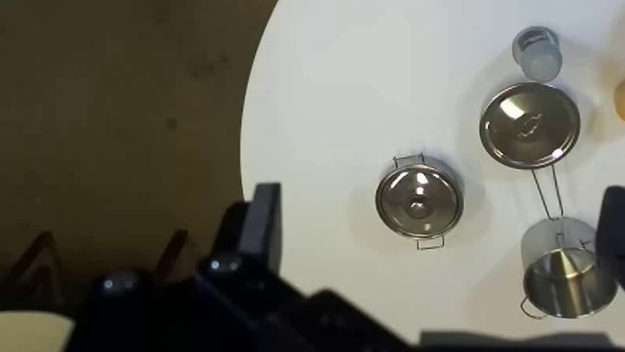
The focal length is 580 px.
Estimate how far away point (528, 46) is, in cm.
56.9
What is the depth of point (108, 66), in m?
1.719
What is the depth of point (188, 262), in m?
1.976
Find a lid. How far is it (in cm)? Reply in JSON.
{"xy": [530, 121], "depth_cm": 60.6}
